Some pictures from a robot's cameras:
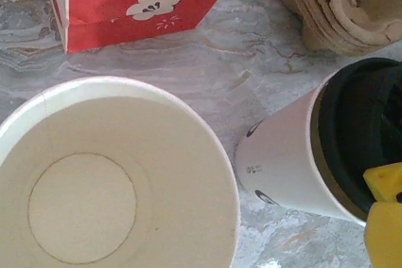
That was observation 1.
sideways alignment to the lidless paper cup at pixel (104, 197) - Left by 44 mm
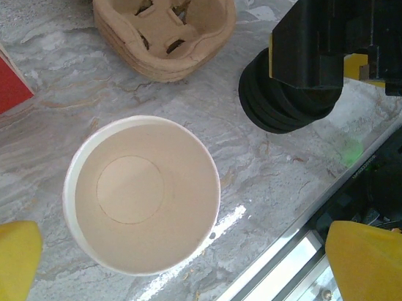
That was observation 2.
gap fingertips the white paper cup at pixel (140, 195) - 178 mm
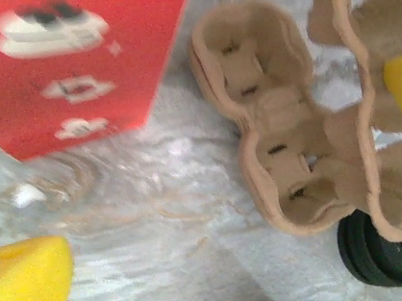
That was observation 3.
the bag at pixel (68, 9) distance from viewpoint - 136 mm
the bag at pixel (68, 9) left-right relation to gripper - Left
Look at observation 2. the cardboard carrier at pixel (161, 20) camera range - 272 mm
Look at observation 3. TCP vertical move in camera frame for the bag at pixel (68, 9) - Up
